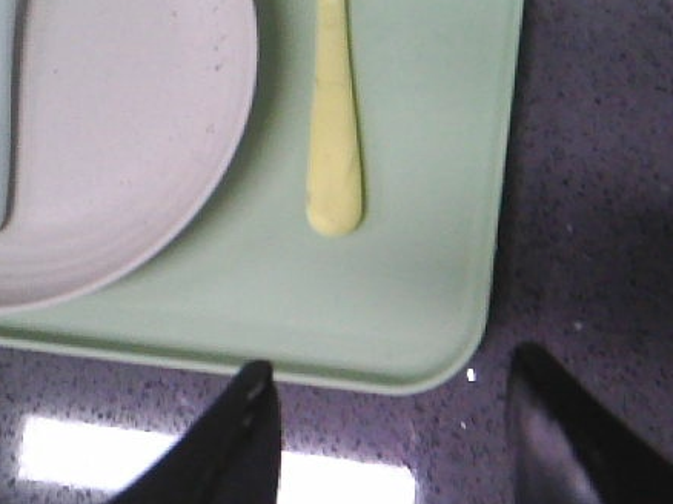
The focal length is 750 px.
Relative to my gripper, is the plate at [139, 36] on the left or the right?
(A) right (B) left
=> B
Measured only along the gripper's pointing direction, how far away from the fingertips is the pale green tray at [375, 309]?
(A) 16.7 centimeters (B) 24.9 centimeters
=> A
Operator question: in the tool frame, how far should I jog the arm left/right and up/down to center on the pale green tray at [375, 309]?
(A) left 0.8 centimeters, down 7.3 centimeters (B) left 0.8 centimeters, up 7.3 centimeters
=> A
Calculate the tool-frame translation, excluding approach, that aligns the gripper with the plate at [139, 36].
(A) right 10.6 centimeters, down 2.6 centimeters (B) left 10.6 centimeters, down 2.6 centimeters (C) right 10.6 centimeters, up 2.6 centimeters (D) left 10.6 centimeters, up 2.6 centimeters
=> D
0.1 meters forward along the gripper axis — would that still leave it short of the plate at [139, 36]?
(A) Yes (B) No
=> A
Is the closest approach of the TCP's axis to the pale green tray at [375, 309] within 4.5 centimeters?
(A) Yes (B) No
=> B
